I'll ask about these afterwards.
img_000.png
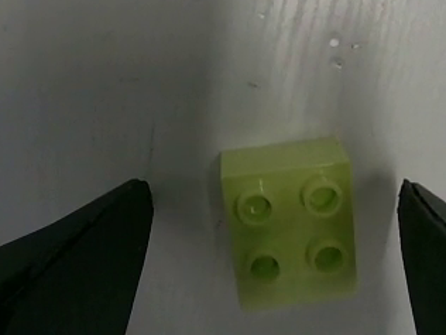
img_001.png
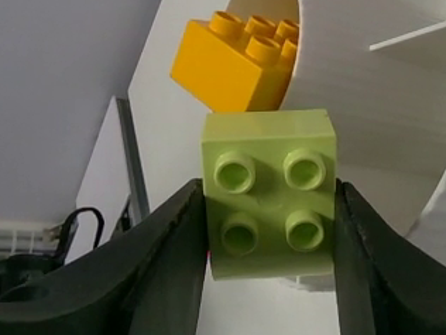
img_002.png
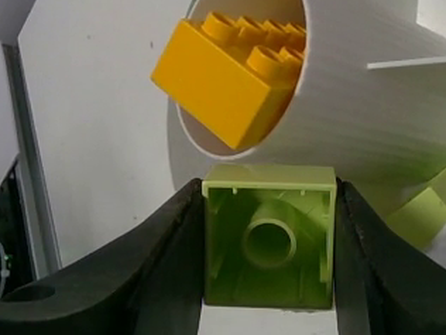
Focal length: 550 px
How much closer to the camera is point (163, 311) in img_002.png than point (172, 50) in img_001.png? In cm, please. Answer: 52.1 centimetres
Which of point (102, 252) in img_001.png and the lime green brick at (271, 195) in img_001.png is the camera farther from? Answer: The lime green brick at (271, 195) in img_001.png
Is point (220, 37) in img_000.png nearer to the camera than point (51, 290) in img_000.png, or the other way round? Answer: Point (51, 290) in img_000.png
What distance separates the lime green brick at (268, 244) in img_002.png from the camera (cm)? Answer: Approx. 13.7 centimetres
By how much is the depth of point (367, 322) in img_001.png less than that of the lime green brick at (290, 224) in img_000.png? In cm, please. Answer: 6.0 centimetres
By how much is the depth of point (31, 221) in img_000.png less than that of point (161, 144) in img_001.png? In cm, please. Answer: 45.5 centimetres
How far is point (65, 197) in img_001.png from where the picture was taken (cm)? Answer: Approx. 93.6 centimetres
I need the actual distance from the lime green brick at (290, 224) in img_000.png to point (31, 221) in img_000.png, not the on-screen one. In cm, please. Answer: Approx. 7.1 centimetres
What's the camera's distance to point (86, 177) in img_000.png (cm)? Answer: Approx. 15.4 centimetres
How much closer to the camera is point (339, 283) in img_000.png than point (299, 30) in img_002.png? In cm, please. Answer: 3.2 centimetres
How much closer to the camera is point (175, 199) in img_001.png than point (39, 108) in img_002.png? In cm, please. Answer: 48.7 centimetres
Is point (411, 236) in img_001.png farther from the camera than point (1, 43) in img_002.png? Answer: No
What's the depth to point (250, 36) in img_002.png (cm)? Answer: Approx. 15.1 centimetres
